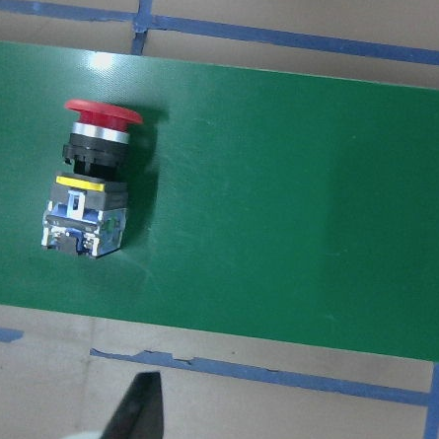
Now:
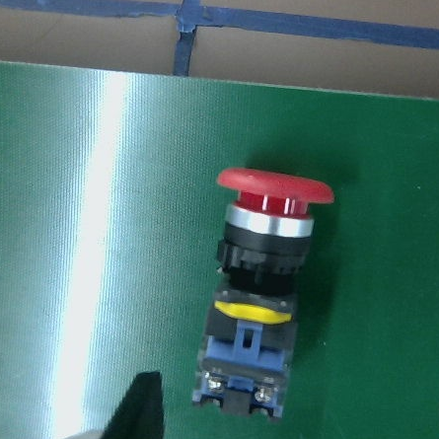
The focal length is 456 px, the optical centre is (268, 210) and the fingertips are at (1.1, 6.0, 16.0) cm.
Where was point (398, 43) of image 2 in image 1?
[292, 46]
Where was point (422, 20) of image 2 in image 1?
[308, 29]
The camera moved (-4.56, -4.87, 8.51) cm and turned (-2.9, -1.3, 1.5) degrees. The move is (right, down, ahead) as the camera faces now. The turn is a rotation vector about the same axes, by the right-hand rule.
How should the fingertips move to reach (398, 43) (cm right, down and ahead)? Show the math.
Same point in image 1: (292, 46)
Lens distortion: small
Corrected for the turn = (292, 46) rotated by (2.9, 1.3, -1.5) degrees = (298, 18)
Disparity in x = 298 - 398 = -100 px
Pixels from centre = 298 - 268 = 30 px
Depth = (focal length * move right - pixels from centre * move ahead) / disparity = (456 * (-4.56) - 30 * 8.51) / (-100) = (-2079.36 - 255.3) / (-100) = -2334.66 / (-100) = 23.3 cm
Right of the camera = (x - centre x) * depth / focal length = (398 - 268) * 23.3 / 456 = 6.6 cm
Down from the camera = (y - centre y) * depth / focal length = (43 - 210) * 23.3 / 456 = -8.5 cm
Offset = (right, down, depth) - fingertips = (6.6, -8.5, 23.3) - (1.1, 6.0, 16.0) = (5.5, -14.5, 7.3) cm
Between the fingers? no
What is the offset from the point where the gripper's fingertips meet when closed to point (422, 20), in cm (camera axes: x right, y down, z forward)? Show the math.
Same point in image 1: (308, 29)
Lens distortion: small
Corrected for the turn = (308, 29) rotated by (2.9, 1.3, -1.5) degrees = (314, 0)
Disparity in x = 314 - 422 = -108 px
Pixels from centre = 314 - 268 = 46 px
Depth = (focal length * move right - pixels from centre * move ahead) / disparity = (456 * (-4.56) - 46 * 8.51) / (-108) = (-2079.36 - 391.46) / (-108) = -2470.82 / (-108) = 22.9 cm
Right of the camera = (x - centre x) * depth / focal length = (422 - 268) * 22.9 / 456 = 7.7 cm
Down from the camera = (y - centre y) * depth / focal length = (20 - 210) * 22.9 / 456 = -9.5 cm
Offset = (right, down, depth) - fingertips = (7.7, -9.5, 22.9) - (1.1, 6.0, 16.0) = (6.6, -15.5, 6.9) cm
Between the fingers? no
